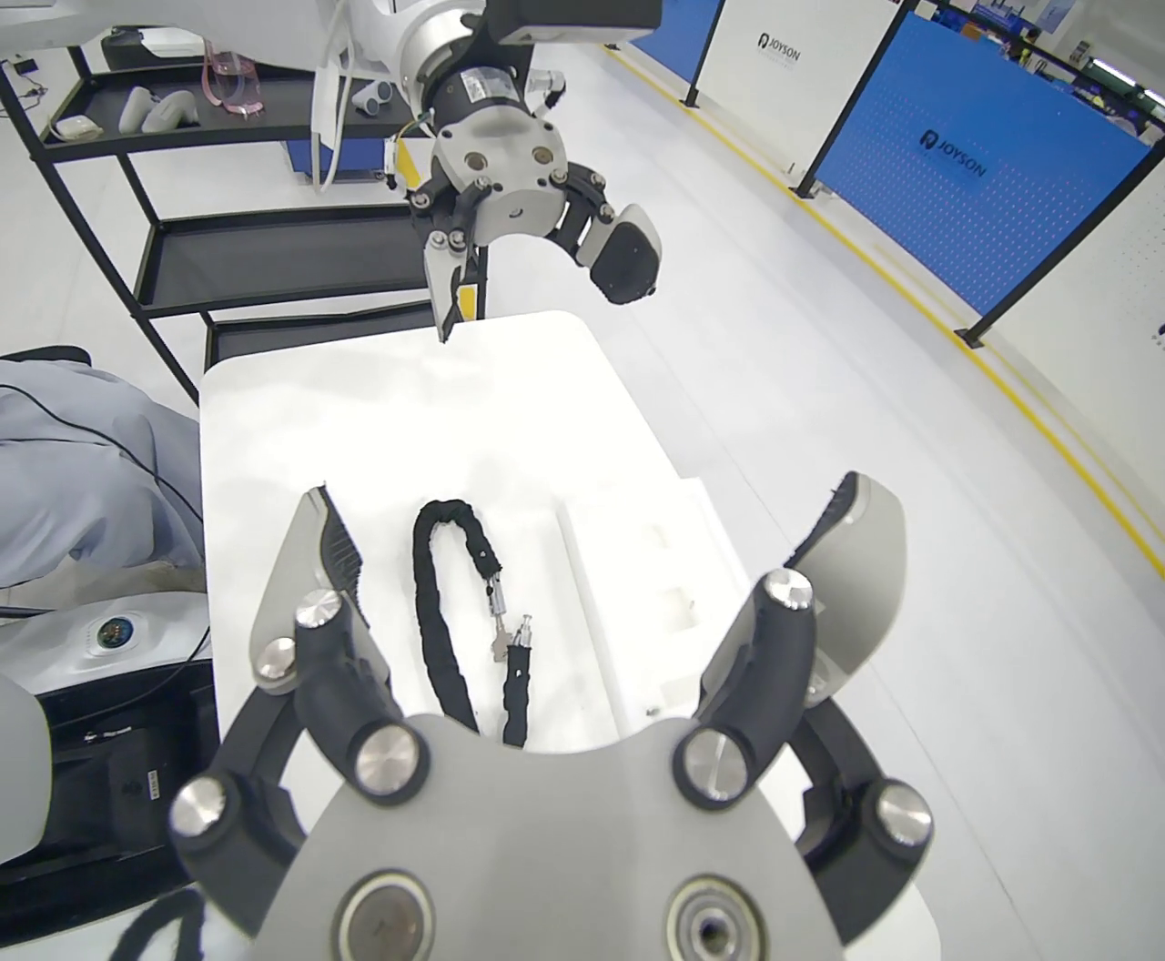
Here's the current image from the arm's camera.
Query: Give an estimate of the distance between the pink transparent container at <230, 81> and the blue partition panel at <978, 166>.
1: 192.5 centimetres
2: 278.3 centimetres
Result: 2
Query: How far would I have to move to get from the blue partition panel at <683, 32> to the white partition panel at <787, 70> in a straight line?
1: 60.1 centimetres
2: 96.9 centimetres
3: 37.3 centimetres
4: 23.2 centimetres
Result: 2
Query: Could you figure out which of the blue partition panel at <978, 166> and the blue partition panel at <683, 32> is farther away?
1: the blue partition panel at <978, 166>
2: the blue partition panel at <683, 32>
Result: 2
